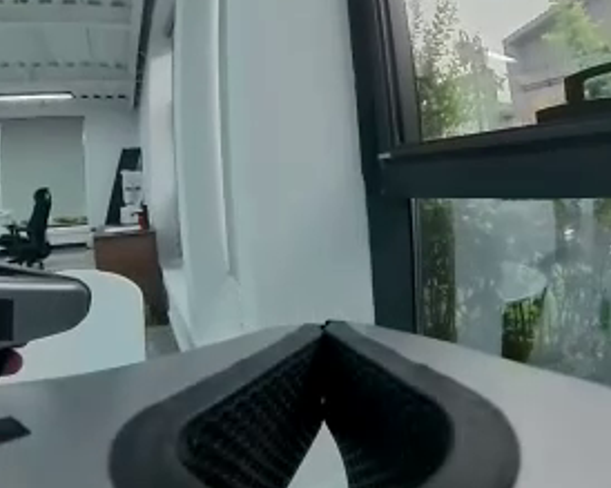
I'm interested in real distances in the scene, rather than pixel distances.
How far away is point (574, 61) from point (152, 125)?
314.0cm

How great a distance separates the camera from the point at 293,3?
20.60 inches

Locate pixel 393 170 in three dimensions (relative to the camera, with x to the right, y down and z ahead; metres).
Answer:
(0.168, -0.136, 0.619)

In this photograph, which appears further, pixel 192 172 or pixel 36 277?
pixel 192 172

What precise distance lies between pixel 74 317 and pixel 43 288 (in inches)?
1.09

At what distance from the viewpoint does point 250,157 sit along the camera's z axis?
539mm

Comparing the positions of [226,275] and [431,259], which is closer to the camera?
[431,259]

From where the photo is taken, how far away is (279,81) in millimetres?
538

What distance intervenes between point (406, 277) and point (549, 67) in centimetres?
49.3

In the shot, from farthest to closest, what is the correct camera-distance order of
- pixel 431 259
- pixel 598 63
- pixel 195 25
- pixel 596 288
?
pixel 195 25, pixel 431 259, pixel 596 288, pixel 598 63

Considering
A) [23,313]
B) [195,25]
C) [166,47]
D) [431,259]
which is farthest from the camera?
[166,47]

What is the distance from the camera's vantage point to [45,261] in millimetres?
4014

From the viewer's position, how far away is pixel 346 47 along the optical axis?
58.8cm

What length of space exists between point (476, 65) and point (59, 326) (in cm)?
64.8

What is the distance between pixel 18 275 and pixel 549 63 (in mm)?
636

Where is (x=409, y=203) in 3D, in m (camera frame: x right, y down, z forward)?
(0.221, -0.080, 0.702)

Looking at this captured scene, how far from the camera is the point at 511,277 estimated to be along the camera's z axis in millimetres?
618

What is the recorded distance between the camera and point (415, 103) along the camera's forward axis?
621 mm

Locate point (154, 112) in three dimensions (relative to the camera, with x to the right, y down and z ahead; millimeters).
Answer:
(-1392, -1137, 2790)

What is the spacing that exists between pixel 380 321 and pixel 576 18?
25.23 inches

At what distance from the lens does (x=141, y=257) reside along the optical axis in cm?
248.3

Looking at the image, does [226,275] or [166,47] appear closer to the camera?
[226,275]

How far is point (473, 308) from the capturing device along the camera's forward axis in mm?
717
